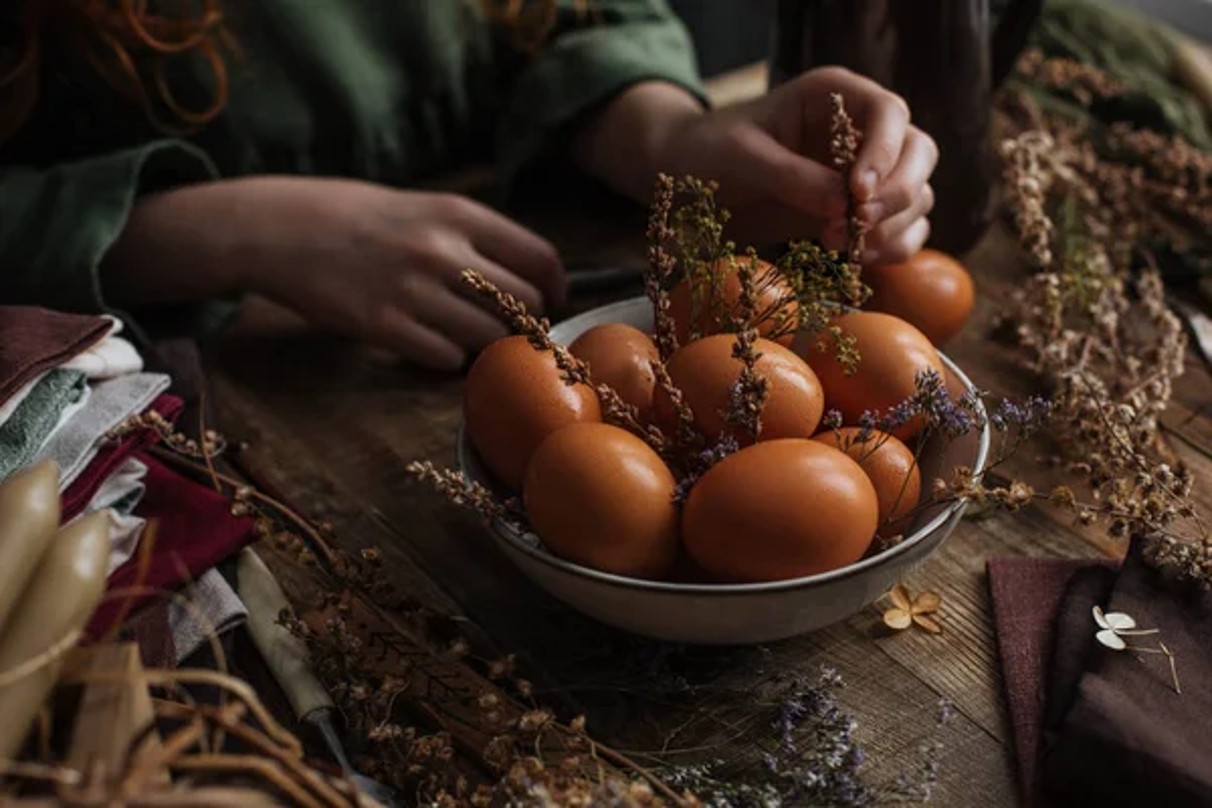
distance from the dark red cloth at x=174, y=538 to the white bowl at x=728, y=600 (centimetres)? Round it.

18

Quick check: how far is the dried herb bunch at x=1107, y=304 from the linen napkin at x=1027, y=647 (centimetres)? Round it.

19

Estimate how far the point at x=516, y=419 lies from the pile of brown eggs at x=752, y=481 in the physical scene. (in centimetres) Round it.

8

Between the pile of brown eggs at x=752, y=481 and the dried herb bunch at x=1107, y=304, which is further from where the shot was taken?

dried herb bunch

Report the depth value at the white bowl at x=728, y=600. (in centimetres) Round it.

54

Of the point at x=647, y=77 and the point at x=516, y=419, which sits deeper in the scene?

point at x=647, y=77

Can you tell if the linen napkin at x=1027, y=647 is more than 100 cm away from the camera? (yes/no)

No

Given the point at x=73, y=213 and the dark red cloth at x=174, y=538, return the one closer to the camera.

dark red cloth at x=174, y=538

